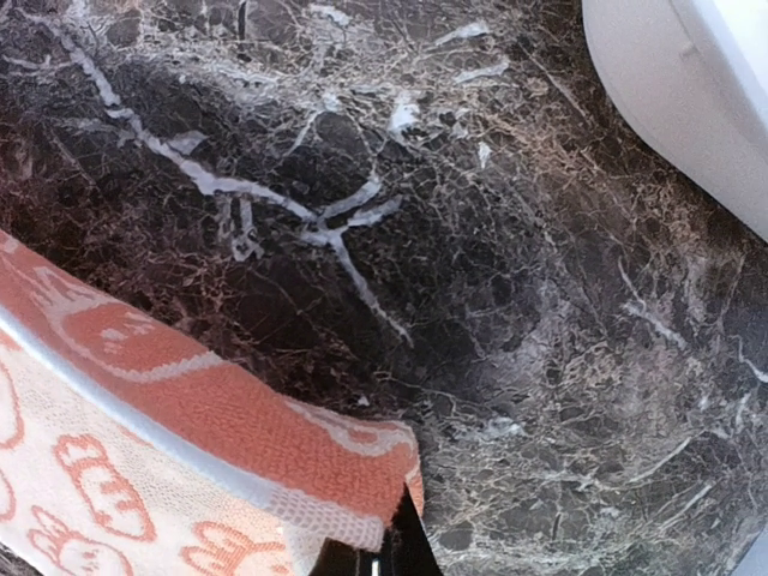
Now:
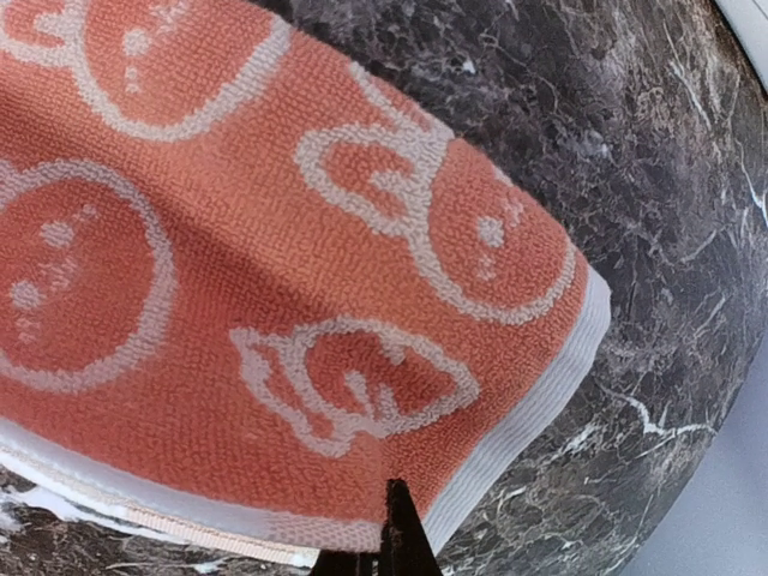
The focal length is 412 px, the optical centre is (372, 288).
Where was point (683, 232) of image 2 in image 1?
[633, 458]
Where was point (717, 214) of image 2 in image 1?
[691, 423]
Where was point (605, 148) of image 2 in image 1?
[515, 427]
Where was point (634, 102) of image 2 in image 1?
[559, 373]
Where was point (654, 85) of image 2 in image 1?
[593, 343]
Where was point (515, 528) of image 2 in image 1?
out of view
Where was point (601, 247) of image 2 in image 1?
[512, 499]
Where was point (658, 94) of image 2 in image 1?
[598, 350]
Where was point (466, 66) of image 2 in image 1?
[360, 402]
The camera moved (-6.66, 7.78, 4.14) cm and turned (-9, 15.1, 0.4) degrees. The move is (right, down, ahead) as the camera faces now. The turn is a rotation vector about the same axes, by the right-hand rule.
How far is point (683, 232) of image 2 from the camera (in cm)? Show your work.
Same point in image 1: (633, 458)
Lens distortion: too large to triangulate
Estimated depth: about 15.1 cm
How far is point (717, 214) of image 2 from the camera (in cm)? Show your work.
Same point in image 1: (691, 423)
Lens distortion: too large to triangulate
Estimated depth: about 16.1 cm
